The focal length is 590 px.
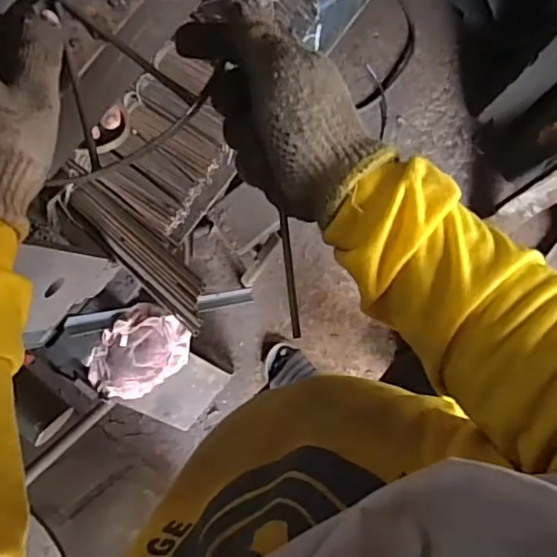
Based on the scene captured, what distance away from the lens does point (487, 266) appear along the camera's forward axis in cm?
32.2

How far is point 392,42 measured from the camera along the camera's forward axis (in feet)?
4.36

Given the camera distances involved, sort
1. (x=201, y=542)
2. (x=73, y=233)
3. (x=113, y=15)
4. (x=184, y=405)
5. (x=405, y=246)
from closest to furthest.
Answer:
(x=201, y=542)
(x=405, y=246)
(x=113, y=15)
(x=73, y=233)
(x=184, y=405)

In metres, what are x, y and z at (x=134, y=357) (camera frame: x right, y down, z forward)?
(-0.265, 0.146, 1.095)

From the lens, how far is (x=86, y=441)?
125.6 cm

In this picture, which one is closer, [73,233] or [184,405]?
[73,233]

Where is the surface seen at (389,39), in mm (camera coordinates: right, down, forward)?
(251, -537, 1329)

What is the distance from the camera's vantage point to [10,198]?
1.100 feet

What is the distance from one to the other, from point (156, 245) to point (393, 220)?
644 mm

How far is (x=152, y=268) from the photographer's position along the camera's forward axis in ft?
3.01

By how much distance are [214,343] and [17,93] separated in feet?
3.43

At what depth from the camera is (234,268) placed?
1327mm

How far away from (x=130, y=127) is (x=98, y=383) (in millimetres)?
473

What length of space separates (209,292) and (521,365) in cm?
106.6

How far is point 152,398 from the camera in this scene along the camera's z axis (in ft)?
3.82

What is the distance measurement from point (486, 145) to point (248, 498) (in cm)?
115.6

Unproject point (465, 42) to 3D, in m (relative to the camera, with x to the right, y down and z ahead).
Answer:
(0.406, -0.513, 1.276)

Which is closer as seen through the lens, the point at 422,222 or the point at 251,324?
the point at 422,222

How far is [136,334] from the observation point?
1.08m

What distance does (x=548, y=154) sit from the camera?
3.783ft

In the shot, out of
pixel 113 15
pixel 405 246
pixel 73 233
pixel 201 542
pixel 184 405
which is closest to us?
pixel 201 542

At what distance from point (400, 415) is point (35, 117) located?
11.59 inches

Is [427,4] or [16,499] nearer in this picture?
[16,499]
